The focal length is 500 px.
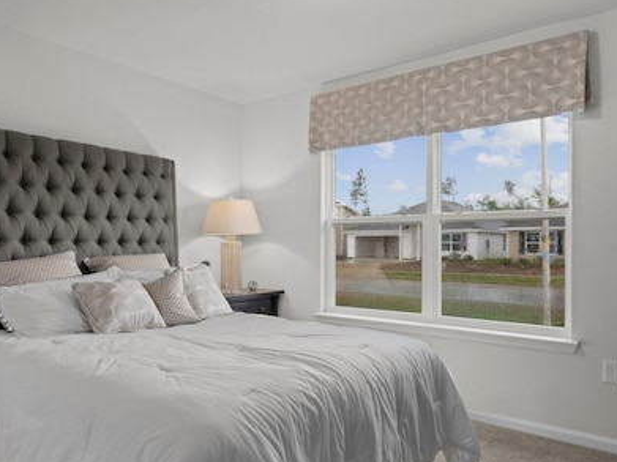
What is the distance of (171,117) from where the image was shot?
381cm

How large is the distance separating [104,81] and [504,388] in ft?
10.7

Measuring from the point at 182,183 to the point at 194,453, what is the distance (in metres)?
2.99

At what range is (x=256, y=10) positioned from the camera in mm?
2728

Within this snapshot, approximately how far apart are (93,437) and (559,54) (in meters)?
2.94

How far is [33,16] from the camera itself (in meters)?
2.76

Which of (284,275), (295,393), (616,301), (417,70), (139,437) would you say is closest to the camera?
(139,437)

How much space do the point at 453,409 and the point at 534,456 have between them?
0.84 m

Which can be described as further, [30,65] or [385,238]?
[385,238]

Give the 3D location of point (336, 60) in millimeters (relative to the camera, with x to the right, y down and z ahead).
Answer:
(188, -1151, 3476)

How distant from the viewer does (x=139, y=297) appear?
2.52 m

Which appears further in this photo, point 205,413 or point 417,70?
point 417,70

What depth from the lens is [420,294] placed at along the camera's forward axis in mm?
3547

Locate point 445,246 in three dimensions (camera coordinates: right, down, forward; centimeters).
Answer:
(93, 11, 345)

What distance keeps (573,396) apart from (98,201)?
3.04m

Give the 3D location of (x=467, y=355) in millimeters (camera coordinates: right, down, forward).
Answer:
(1018, 802, 3227)

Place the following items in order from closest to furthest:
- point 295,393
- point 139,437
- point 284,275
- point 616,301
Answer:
1. point 139,437
2. point 295,393
3. point 616,301
4. point 284,275

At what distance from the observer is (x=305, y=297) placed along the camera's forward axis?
13.1 feet

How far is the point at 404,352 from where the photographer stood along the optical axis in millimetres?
2030

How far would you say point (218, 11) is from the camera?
2742mm

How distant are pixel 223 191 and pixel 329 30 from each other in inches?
67.3

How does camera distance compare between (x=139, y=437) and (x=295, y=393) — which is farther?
(x=295, y=393)

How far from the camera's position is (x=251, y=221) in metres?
3.88
